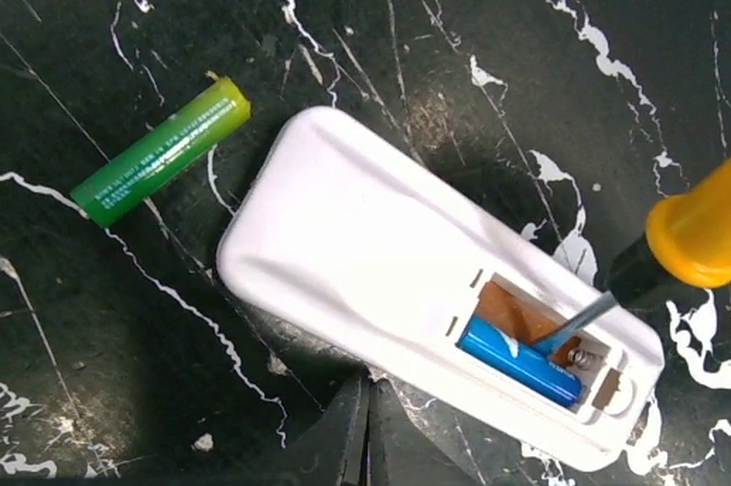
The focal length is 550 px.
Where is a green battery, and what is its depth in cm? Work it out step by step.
Pixel: (171, 147)
Edges: (86, 212), (241, 92)
Apparent size = √((241 - 86)² + (212 - 92)²) = 196 px
True size ≈ 4.2 cm
Depth = focal length · true size / apparent size = 550 · 4.2 / 196 = 11.8 cm
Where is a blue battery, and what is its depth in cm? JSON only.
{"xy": [515, 359], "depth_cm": 14.4}
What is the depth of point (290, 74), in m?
0.135
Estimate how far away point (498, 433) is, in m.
0.171
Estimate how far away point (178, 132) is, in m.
0.119
